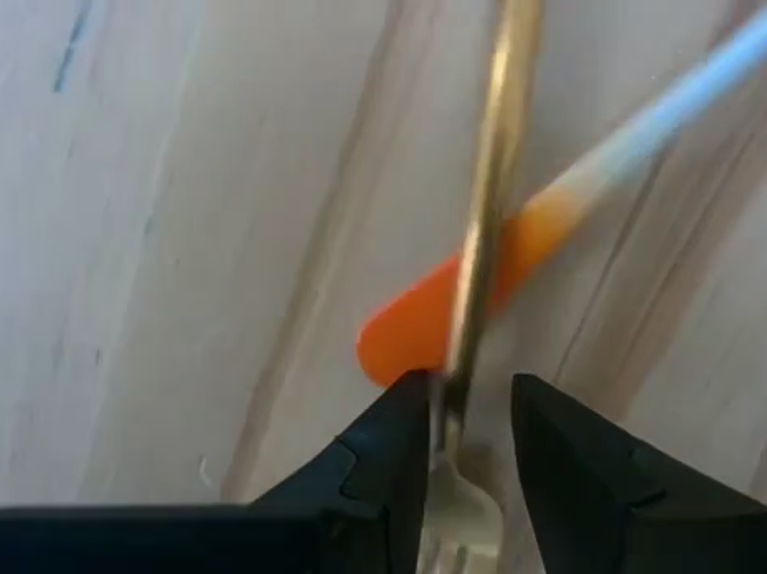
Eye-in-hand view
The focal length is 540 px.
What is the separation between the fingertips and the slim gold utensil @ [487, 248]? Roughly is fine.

roughly 3 cm

